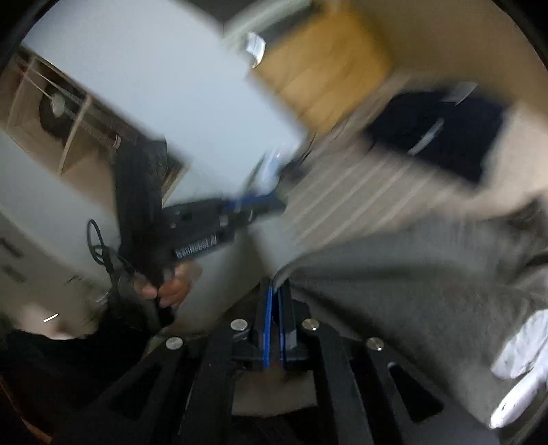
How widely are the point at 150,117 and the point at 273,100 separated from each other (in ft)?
0.954

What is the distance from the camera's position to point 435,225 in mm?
220

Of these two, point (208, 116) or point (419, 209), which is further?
point (208, 116)

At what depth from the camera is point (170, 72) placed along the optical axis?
0.326 m

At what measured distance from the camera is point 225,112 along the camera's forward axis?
426mm

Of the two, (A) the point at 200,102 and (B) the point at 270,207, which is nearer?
(B) the point at 270,207

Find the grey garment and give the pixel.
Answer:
[411, 291]

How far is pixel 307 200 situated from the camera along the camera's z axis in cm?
42.1

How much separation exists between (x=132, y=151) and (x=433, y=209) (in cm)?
33.5

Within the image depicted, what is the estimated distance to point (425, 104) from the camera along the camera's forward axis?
0.282 m

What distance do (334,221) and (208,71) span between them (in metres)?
0.417

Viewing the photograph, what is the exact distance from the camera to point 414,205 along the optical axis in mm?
257

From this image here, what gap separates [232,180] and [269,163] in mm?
111

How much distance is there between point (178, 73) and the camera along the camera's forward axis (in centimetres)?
33.5

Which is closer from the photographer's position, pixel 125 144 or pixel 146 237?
pixel 125 144

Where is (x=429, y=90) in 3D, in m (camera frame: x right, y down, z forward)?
(0.333, -0.292, 0.286)

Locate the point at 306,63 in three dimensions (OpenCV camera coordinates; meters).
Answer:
(0.076, -0.382, 0.380)

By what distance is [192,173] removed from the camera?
492 millimetres
